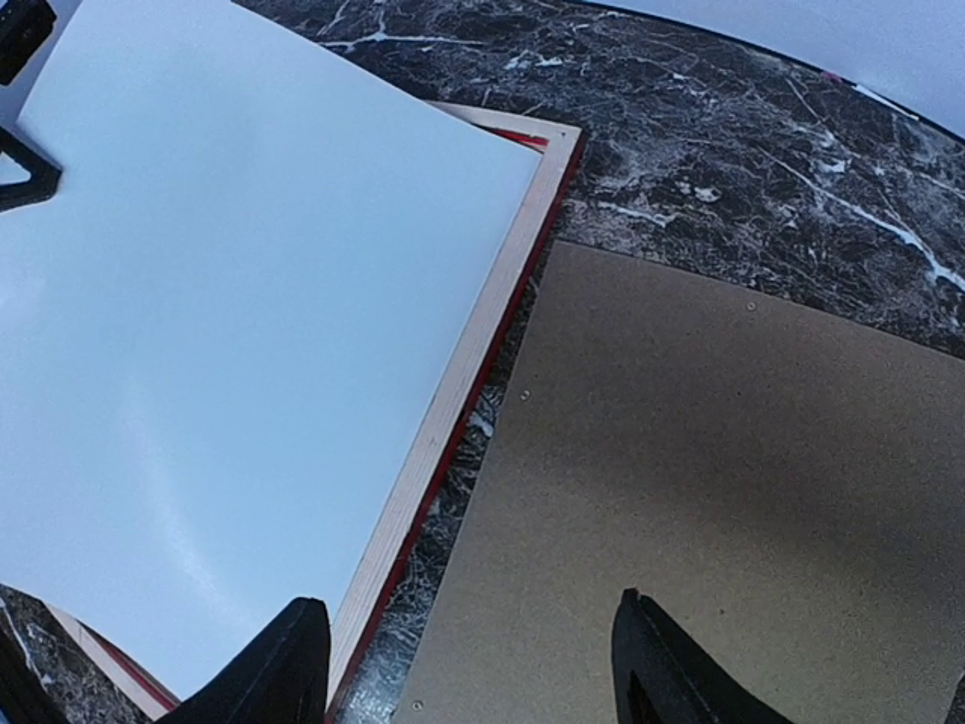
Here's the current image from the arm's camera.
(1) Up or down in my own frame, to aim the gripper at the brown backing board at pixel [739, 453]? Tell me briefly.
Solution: It's down.
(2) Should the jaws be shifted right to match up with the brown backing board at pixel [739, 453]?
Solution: yes
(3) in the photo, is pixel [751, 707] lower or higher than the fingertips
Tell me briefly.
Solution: Pixel [751, 707] is lower in the photo.
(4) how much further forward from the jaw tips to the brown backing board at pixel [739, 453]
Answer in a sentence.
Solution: Measured along the approach axis, the fingertips are short of the brown backing board at pixel [739, 453] by 12.6 centimeters.
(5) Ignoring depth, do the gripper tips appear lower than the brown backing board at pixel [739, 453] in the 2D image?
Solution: Yes.
